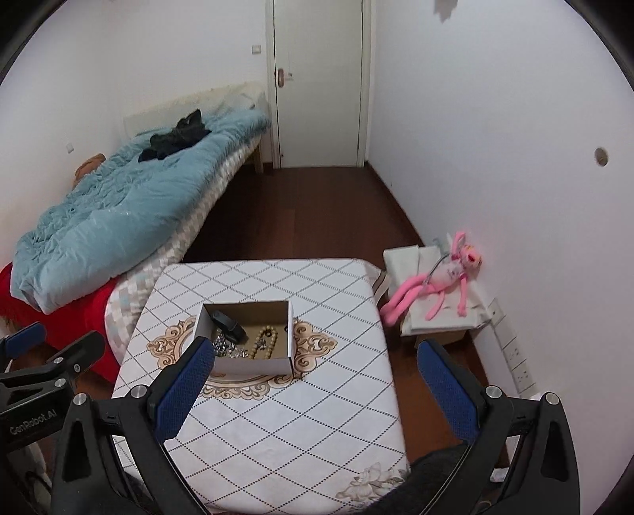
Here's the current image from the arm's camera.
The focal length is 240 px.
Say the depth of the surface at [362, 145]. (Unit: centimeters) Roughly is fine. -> 221 centimeters.
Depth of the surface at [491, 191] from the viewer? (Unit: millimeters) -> 663 millimeters.
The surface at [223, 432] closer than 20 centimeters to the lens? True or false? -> False.
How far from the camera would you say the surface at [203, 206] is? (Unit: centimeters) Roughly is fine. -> 91 centimeters.
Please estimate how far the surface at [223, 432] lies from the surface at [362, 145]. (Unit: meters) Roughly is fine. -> 2.51 meters.
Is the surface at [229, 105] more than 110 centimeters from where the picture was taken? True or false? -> True.
